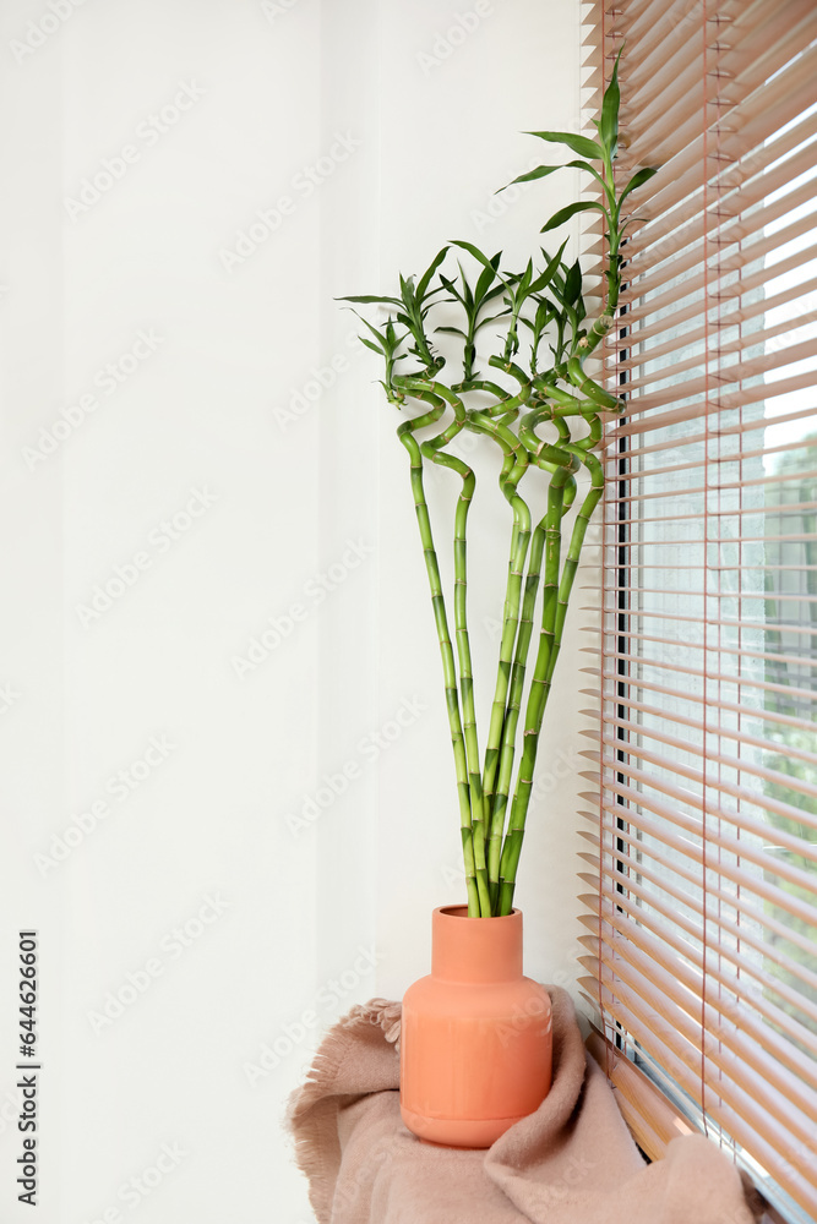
<question>How long is the orange ceramic vase at 474,1033 please?
A: 0.19 m
B: 0.27 m</question>
<answer>A</answer>
<question>How wide does the orange ceramic vase at 474,1033 measure?
A: 0.08 m
B: 0.12 m</question>
<answer>B</answer>
<question>Estimate how far the orange ceramic vase at 474,1033 lies from the lucky bamboo stem at 445,650 in the physical scene.
A: 0.33 m
B: 0.62 m</question>
<answer>A</answer>
<question>How wide is the lucky bamboo stem at 445,650 from the gripper's point of view?</question>
<answer>0.01 m</answer>
<question>How far away from the viewer does the lucky bamboo stem at 445,650 sit?
A: 1.89 m
B: 1.29 m</question>
<answer>B</answer>
<question>For this image, determine the depth of the green bamboo stalk at 461,612.
A: 1.30 m
B: 0.66 m
C: 0.34 m</question>
<answer>A</answer>
<question>I'm curious how long the bamboo leaf at 611,110 is.
A: 0.06 m
B: 0.09 m
C: 0.04 m
D: 0.03 m</question>
<answer>B</answer>
